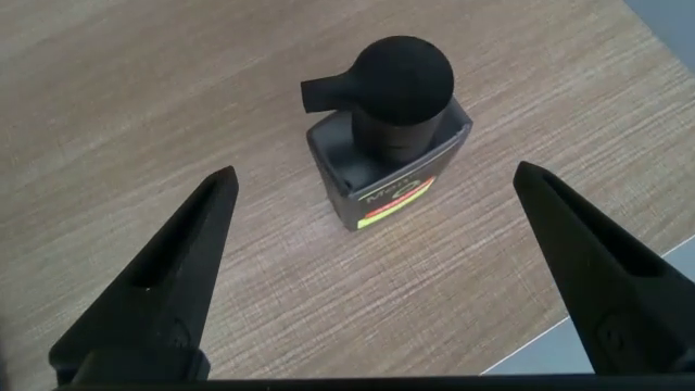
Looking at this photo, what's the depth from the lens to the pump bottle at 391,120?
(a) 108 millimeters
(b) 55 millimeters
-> (a) 108 millimeters
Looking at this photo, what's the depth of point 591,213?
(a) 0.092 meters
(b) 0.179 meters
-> (a) 0.092 meters
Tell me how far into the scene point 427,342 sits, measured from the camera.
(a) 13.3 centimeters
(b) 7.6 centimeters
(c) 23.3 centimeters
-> (c) 23.3 centimeters
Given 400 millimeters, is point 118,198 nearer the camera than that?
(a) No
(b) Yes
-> (b) Yes
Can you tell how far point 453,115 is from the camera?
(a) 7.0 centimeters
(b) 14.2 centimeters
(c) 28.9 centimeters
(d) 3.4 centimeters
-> (b) 14.2 centimeters
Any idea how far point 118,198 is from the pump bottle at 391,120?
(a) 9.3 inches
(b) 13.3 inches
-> (a) 9.3 inches
